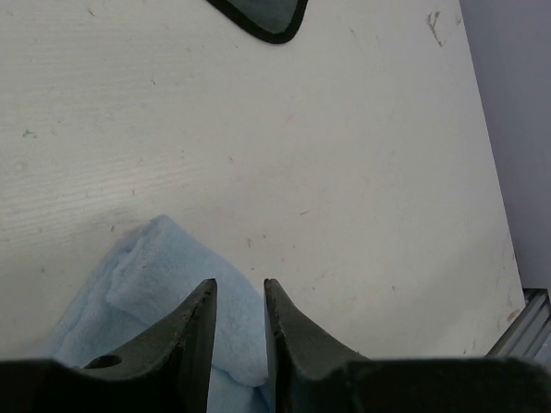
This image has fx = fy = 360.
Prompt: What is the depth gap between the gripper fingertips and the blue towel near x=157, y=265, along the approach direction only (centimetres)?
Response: ~4.9 centimetres

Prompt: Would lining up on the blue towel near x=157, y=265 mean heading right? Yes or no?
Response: No

